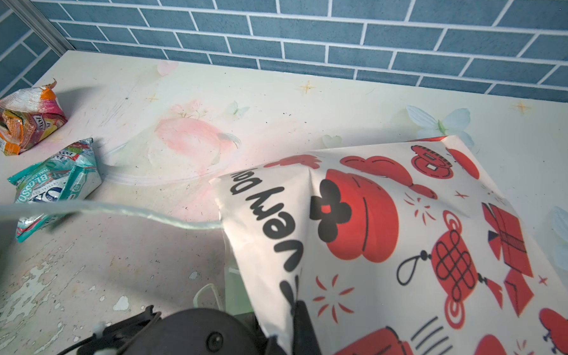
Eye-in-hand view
**Question:** Find which of the spot at pixel (164, 273) and the spot at pixel (490, 274) lies farther from the camera.
**Answer:** spot at pixel (164, 273)

**Question:** Distance of the spot at pixel (405, 111) from the lens? Measure in cm.
**Answer:** 38.5

**Question:** I need to know which of the spot at pixel (184, 174) and the spot at pixel (251, 51) is farther from the camera.
**Answer:** spot at pixel (251, 51)

**Question:** How far off is the spot at pixel (436, 288) from whoever took this picture? Measure in cm.
**Answer:** 12.5

**Question:** Guess how far the spot at pixel (427, 302) is from the lens. Measure in cm.
**Answer:** 12.0

**Question:** Taking depth into account, what's the distance between the spot at pixel (184, 174) and the spot at pixel (436, 288)? Measure in cm.
**Answer:** 36.6

